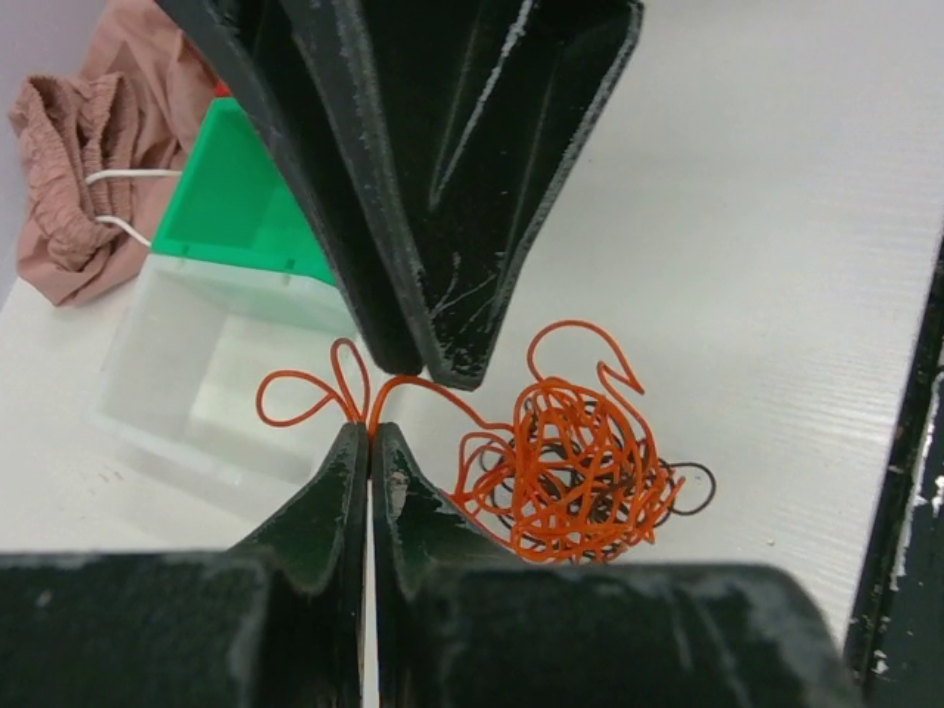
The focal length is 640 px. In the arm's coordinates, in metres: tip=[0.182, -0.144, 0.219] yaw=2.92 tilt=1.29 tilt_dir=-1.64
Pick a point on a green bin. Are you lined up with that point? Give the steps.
Green bin: at (239, 192)
Going straight down, the gripper lands at: (572, 523)
Error right in the picture ~ -0.204 m
Error up in the picture ~ 0.246 m
Picture right, in the arm's axes = (cos(yaw), sin(yaw)) = (cos(2.92), sin(2.92)) = (-0.976, 0.220)
Picture up, in the arm's axes = (-sin(yaw), cos(yaw)) = (-0.220, -0.976)
Move = error right * picture right + error up * picture up = -0.204 * (-0.976, 0.220) + 0.246 * (-0.220, -0.976) = (0.145, -0.285) m
New position = tip + move = (0.182, -0.144) + (0.145, -0.285) = (0.327, -0.429) m
Length of the move = sqrt(0.145**2 + (-0.285)**2) = 0.320 m
Lined up (within 0.02 m)? 0.320 >= 0.02, so no
